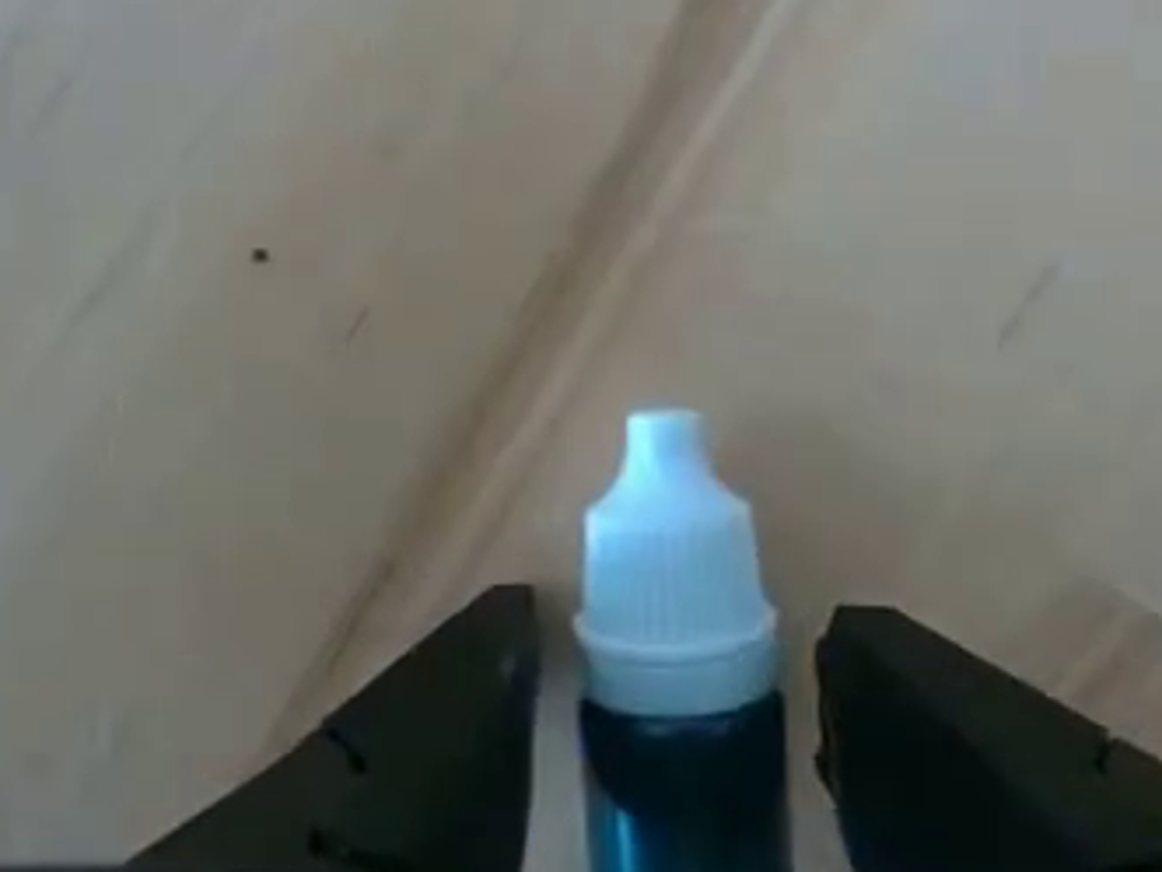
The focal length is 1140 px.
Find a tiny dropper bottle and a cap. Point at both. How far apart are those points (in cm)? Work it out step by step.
Tiny dropper bottle: pixel (684, 723), depth ≈ 9.0 cm
Cap: pixel (677, 618), depth ≈ 8.9 cm
Difference across the image ≈ 0.8 cm
Depth difference = 9.0 - 8.9 = 0.1 cm
Total distance = sqrt(difference across the image^2 + depth difference^2) = sqrt(0.8^2 + 0.1^2) = 0.8 cm
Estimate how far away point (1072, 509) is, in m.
0.106
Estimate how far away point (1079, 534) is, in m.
0.106
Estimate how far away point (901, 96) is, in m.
0.097
